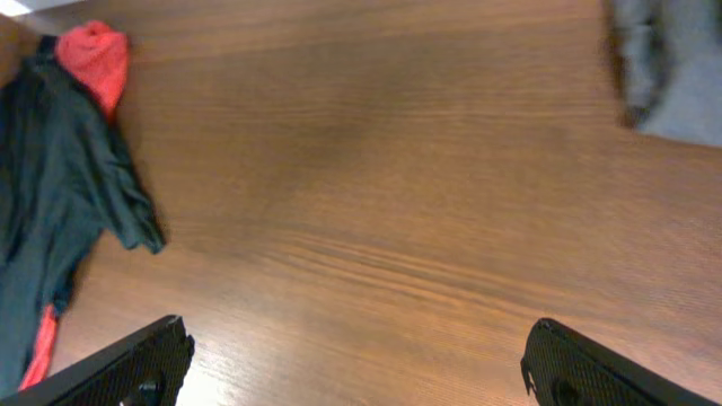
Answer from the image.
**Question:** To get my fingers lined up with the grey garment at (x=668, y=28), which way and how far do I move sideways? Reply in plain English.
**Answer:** I need to move sideways to line up with the grey garment at (x=668, y=28), and the move is 8.9 inches right.

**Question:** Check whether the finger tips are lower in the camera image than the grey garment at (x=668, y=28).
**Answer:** Yes.

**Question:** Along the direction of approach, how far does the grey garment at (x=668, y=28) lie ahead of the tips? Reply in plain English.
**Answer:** Counting only the direction the gripper points, the grey garment at (x=668, y=28) is ahead of the jaw tips by 8.9 inches.

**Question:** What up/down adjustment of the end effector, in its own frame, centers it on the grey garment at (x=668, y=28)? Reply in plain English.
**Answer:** The gripper's vertical error to the grey garment at (x=668, y=28), expressed in its own frame, is 3.0 inches up.

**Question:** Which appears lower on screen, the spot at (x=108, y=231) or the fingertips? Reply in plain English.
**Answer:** In the camera image, the fingertips appear lower than the spot at (x=108, y=231).

